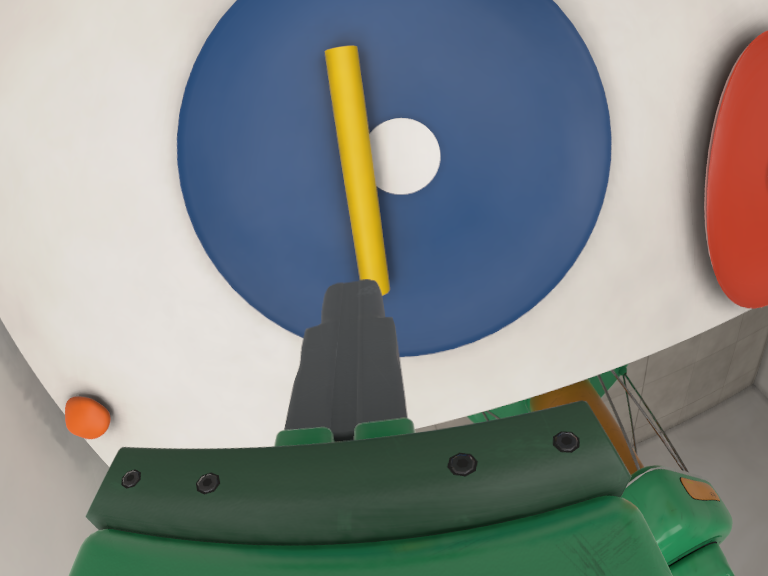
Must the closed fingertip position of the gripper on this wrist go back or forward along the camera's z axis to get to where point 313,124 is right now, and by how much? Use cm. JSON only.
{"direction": "forward", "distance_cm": 10.7}

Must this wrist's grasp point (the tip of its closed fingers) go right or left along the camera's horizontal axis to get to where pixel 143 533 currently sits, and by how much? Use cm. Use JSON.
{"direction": "left", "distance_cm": 3.1}

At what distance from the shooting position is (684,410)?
4.966 ft

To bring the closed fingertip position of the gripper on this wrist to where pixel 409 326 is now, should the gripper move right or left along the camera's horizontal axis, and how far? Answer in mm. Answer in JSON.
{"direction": "right", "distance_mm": 31}

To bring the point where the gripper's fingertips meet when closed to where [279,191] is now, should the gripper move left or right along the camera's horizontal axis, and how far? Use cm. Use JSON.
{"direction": "left", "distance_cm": 6.7}

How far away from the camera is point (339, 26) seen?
227 millimetres

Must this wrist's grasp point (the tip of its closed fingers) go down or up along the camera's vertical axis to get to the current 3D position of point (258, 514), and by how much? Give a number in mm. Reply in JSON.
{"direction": "down", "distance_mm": 25}

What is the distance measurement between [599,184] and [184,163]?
12.23 inches

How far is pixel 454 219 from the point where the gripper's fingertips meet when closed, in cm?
16.9

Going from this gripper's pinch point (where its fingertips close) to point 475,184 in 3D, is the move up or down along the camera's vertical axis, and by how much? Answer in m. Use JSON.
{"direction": "up", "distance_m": 0.087}

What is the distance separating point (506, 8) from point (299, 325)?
11.29 inches

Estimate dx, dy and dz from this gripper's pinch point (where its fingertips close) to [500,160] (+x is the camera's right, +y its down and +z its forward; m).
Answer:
(0.097, -0.105, 0.123)

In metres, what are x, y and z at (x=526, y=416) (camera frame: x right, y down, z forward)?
(0.025, 0.023, 0.064)

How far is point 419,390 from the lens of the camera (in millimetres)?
376

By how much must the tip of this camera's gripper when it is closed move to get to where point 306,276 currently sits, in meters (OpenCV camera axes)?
(-0.051, -0.019, 0.153)

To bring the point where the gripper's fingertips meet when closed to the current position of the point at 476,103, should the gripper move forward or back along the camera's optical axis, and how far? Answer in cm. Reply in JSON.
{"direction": "forward", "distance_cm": 10.4}

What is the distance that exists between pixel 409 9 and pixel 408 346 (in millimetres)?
260

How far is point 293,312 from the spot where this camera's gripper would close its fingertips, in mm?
169

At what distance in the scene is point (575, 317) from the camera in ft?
1.141

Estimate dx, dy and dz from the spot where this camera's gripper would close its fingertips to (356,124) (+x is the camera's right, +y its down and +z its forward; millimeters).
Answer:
(-8, -116, 89)
